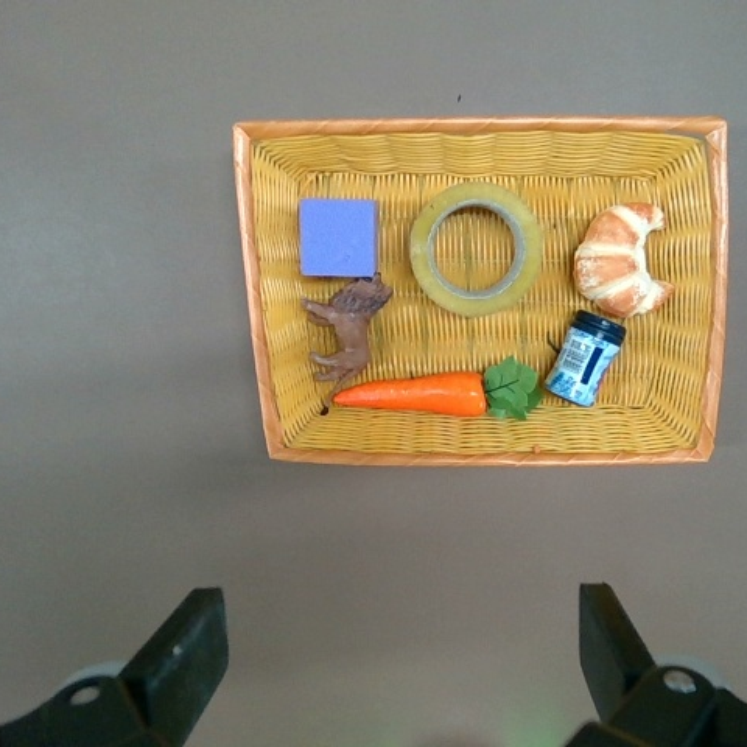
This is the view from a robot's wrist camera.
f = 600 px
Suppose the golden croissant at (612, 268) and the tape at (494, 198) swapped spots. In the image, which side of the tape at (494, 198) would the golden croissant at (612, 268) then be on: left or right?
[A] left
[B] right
[A] left
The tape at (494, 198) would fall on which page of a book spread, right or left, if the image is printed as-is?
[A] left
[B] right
[B] right
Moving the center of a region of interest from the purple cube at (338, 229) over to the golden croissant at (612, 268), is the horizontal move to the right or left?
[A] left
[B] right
[B] right
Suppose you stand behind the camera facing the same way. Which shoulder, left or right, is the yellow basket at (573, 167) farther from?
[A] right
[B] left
[B] left
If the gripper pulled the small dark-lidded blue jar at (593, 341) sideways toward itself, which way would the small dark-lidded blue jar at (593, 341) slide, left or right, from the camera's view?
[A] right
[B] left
[B] left
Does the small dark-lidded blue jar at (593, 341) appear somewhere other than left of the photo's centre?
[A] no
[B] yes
[B] yes
